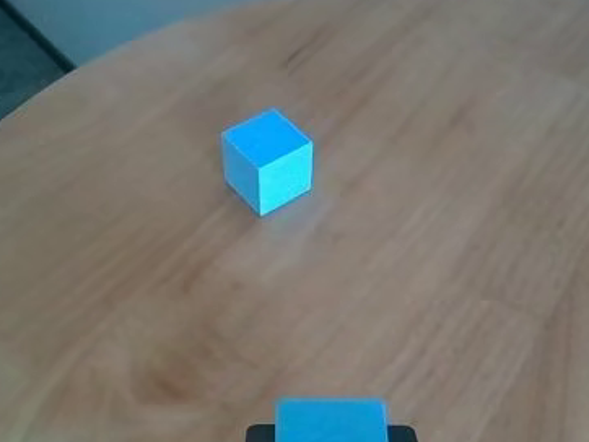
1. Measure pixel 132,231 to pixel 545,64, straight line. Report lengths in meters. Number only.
0.259
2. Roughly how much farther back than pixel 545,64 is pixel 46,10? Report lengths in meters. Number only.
1.158
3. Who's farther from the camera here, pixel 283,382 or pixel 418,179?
pixel 418,179
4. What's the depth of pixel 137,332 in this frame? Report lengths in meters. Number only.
0.260
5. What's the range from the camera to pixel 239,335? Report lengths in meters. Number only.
0.260
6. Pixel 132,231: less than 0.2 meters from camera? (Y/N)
N
